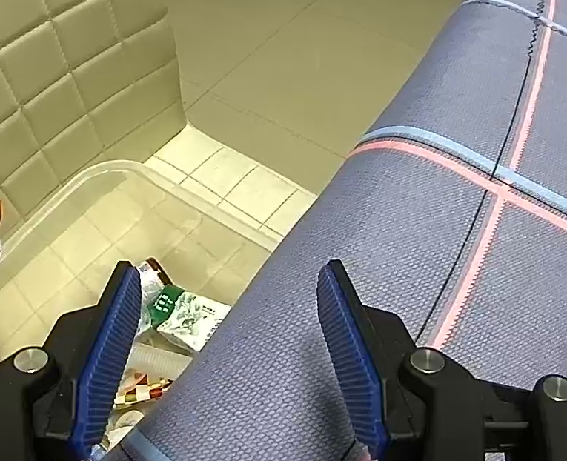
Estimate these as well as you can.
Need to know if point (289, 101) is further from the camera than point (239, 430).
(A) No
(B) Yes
B
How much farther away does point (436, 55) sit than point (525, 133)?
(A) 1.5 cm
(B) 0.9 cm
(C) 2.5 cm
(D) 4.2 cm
D
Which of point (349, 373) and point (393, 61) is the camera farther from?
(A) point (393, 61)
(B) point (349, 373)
A
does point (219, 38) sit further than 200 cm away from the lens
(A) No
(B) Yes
A
